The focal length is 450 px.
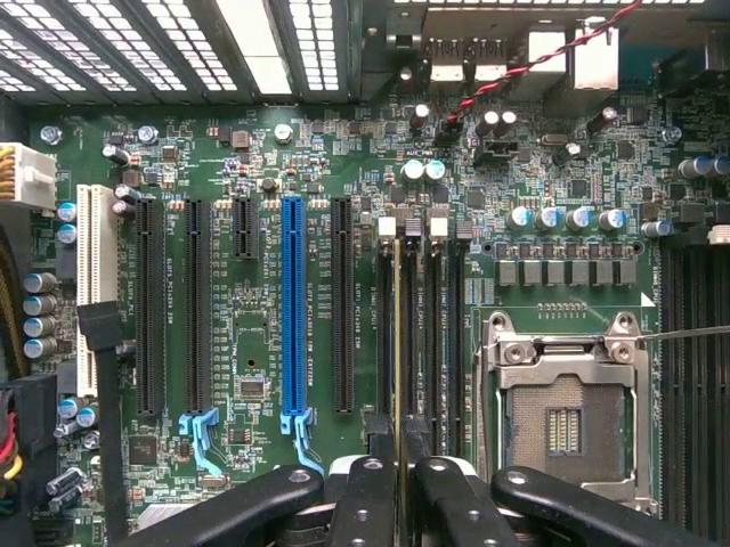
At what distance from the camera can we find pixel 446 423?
0.192m

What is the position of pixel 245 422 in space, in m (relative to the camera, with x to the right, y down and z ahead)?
(-0.051, 0.062, 0.193)

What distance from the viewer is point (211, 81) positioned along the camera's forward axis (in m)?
0.174

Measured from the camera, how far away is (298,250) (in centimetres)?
18.5

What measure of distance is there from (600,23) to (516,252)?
92mm

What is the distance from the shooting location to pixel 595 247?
0.641ft

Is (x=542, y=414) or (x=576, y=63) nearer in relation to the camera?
(x=576, y=63)

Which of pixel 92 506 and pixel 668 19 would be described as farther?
pixel 92 506

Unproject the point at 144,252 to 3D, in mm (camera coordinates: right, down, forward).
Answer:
(-92, -11, 187)

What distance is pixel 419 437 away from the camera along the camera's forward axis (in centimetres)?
13.4

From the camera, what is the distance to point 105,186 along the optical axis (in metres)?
0.193

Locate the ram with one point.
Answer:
(397, 367)

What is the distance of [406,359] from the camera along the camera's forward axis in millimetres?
192

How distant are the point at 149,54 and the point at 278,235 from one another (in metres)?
0.081

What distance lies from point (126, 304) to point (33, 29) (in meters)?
0.105

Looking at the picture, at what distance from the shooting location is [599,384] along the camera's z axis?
0.192 metres

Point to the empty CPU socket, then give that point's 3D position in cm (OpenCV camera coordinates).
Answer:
(565,415), at (8.7, 5.9, 19.3)

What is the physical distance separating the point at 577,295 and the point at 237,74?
0.167 m

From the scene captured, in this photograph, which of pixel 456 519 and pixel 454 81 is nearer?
pixel 456 519
